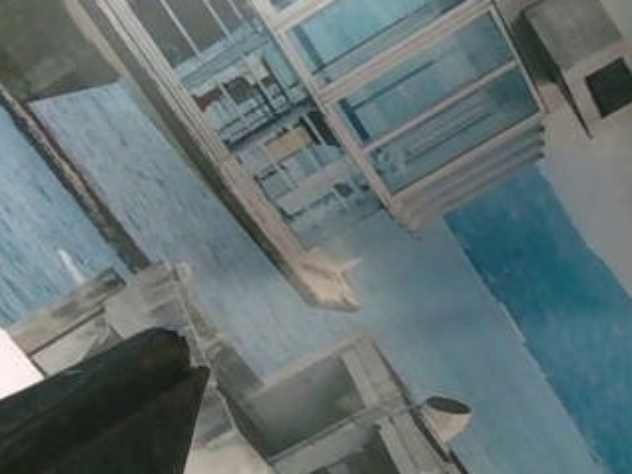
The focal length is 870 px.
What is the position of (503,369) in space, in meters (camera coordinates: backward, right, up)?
(-0.189, 0.042, -0.030)

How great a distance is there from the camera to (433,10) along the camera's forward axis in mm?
166

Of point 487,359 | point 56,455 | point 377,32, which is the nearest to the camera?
point 56,455

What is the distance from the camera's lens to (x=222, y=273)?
19.2 cm

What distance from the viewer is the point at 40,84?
0.18 meters

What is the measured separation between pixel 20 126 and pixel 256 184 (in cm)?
4.8

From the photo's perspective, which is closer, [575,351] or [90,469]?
[90,469]

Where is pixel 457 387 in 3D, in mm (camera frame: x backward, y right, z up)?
(-192, 32, -34)

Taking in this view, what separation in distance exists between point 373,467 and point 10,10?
4.86 inches

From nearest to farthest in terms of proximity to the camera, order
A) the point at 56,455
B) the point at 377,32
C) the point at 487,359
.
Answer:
the point at 56,455 < the point at 377,32 < the point at 487,359

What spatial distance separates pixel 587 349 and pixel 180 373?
9.0cm

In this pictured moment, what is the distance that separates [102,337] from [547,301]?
0.10m

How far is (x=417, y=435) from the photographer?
0.20 m

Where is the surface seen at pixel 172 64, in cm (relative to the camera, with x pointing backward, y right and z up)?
(-17.8, -2.7, 3.4)

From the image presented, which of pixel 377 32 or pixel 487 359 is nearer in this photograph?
pixel 377 32

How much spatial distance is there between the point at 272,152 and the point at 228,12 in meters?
0.03

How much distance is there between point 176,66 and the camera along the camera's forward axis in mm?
178

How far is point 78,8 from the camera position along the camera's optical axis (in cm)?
17.7

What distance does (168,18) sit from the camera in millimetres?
174

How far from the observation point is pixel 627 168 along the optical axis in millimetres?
170

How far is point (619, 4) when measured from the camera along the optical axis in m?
0.16

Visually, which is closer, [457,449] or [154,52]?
[154,52]
